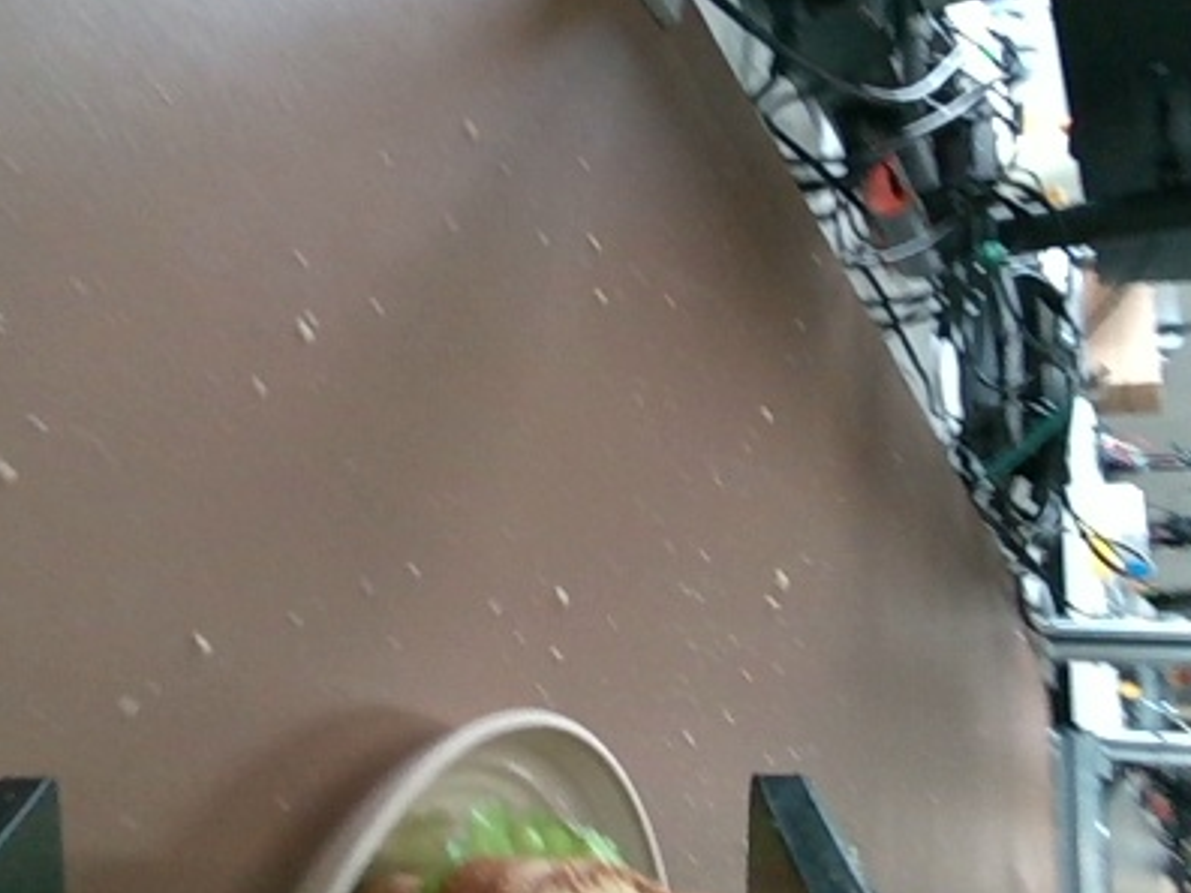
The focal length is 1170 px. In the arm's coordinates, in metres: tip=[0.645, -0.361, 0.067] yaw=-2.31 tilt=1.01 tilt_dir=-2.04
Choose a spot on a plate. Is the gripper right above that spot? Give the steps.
Plate: pixel (521, 759)
Going straight down, the gripper lands at: (69, 750)
Offset right in the image ~ 0.126 m
Offset up in the image ~ -0.021 m
Image right, in the arm's axes = (cos(yaw), sin(yaw)) = (cos(-2.31), sin(-2.31)) = (-0.674, -0.739)
Image up, in the arm's axes = (-sin(yaw), cos(yaw)) = (0.739, -0.674)
Move = offset right * image right + offset up * image up = 0.126 * (-0.674, -0.739) + (-0.021) * (0.739, -0.674) = (-0.100, -0.079) m
New position = tip + move = (0.645, -0.361) + (-0.100, -0.079) = (0.545, -0.440) m
Distance to move = sqrt((-0.100)**2 + (-0.079)**2) = 0.127 m
Lined up (within 0.02 m)? 0.127 >= 0.02, so no
